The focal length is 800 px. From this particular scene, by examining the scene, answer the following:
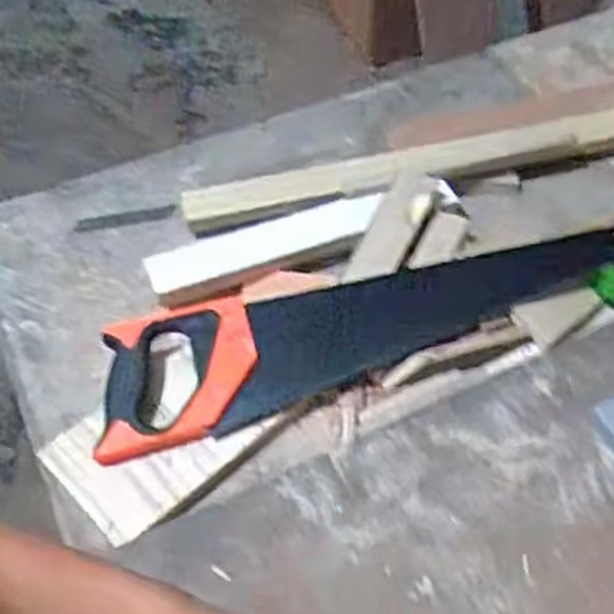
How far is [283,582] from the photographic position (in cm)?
56.4

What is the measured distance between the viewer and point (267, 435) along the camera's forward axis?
677 mm

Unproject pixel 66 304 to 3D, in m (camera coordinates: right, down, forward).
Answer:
(-0.231, -0.002, 0.786)

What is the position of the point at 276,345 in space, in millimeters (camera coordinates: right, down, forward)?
(-26, 34, 702)

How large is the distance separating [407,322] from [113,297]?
0.939 ft

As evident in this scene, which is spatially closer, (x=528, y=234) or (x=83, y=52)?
(x=528, y=234)

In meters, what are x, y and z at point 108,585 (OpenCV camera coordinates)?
(-0.095, 0.133, 0.386)

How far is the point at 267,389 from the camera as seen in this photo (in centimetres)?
68.4

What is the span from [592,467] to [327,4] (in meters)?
2.17

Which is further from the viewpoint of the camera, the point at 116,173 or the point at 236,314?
the point at 116,173

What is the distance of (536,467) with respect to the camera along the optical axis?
1.983 ft

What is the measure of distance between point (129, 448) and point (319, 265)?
25.4cm

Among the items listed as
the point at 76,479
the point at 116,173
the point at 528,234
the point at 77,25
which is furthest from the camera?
the point at 77,25

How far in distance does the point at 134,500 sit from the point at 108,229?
31.7 cm

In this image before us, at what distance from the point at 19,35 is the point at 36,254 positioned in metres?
2.13

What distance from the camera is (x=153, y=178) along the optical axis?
35.27 inches

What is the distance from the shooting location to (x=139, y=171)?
912 mm

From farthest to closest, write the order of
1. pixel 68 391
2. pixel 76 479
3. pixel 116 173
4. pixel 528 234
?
pixel 116 173, pixel 528 234, pixel 68 391, pixel 76 479

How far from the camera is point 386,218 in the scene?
2.585 ft

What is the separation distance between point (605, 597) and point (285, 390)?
298mm

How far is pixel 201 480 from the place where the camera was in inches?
25.53

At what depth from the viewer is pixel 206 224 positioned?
0.83 m

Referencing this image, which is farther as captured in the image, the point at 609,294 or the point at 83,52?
the point at 83,52
